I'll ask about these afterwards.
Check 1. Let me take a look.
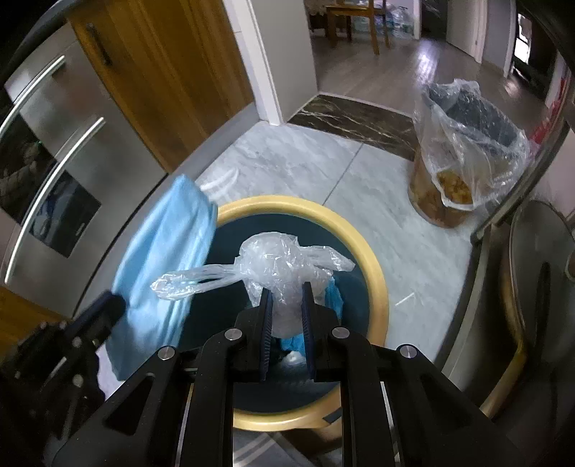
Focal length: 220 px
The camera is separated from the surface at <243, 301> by 40 cm.
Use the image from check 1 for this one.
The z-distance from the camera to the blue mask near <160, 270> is 13 cm.
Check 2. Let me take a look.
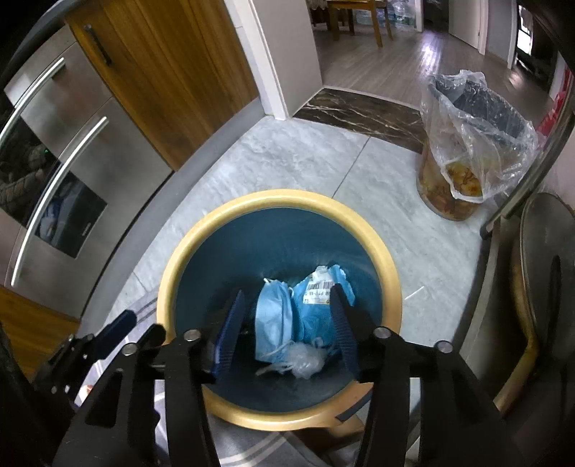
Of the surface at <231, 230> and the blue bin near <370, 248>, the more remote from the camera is the surface at <231, 230>.
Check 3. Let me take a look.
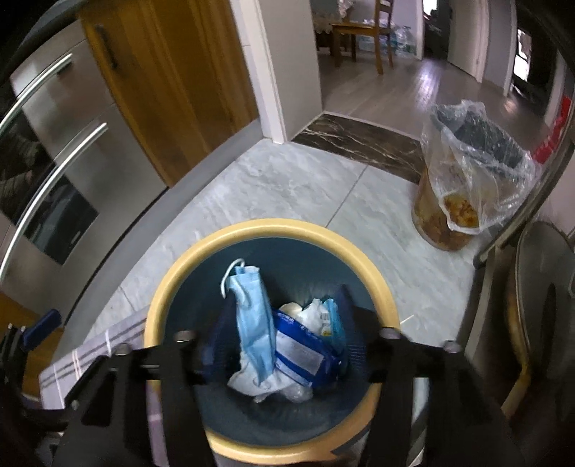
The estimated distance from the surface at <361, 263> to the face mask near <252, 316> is 15 cm.
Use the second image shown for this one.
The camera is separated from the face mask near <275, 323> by 33 cm.
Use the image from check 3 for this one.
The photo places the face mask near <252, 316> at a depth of 26 cm.
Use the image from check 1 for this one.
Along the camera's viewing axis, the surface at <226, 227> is 27 cm out.
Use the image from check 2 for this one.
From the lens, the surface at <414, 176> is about 53 cm away.
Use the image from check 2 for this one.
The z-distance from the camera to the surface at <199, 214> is 63 cm.
